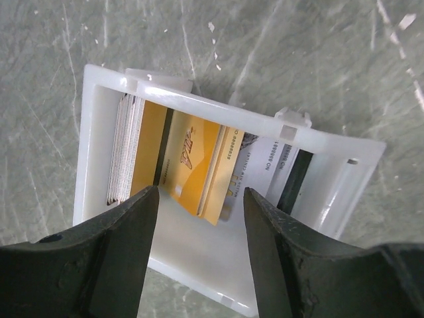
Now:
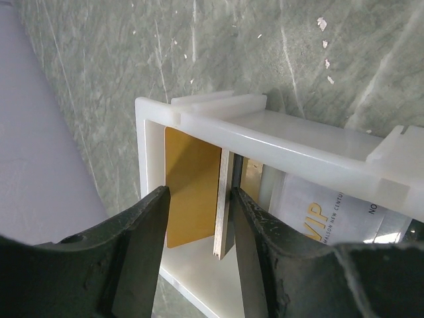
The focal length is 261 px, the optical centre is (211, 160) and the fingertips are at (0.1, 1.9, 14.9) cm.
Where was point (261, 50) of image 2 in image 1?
[167, 41]
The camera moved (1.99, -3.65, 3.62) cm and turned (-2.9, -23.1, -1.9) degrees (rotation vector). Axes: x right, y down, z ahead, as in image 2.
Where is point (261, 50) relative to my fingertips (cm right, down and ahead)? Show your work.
In image 1: (167, 41)
Lens distortion: small
With the camera's turn undone = (167, 41) rotated by (2.9, 23.1, 1.9) degrees = (279, 23)
Disparity in y = 23 - 50 = -27 px
Pixels from centre = 23 - 160 = -137 px
Depth = (focal length * move down - pixels from centre * move ahead) / disparity = (261 * (-3.65) - (-137) * 3.62) / (-27) = (-952.65 - (-495.94)) / (-27) = -456.71 / (-27) = 16.9 cm
Right of the camera = (x - centre x) * depth / focal length = (261 - 211) * 16.9 / 261 = 3.2 cm
Down from the camera = (y - centre y) * depth / focal length = (50 - 160) * 16.9 / 261 = -7.1 cm
Offset = (right, down, depth) - fingertips = (3.2, -7.1, 16.9) - (0.1, 1.9, 14.9) = (3.1, -9.0, 2.0) cm
Would the fingertips close on that exact spot? no
